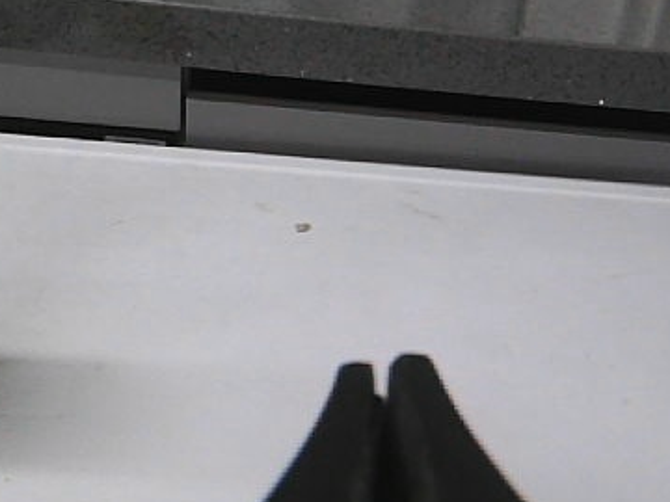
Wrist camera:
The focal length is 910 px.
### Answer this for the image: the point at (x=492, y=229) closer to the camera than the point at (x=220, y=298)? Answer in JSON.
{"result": false}

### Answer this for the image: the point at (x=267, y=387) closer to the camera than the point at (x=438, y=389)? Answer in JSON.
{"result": false}

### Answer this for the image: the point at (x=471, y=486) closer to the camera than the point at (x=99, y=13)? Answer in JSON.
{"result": true}

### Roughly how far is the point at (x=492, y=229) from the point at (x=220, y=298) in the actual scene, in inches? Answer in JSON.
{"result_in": 7}

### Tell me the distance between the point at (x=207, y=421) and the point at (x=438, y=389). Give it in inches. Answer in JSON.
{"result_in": 11}

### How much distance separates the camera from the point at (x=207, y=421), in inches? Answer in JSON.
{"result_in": 15}

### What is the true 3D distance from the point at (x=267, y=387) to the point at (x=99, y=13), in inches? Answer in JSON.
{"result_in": 10}

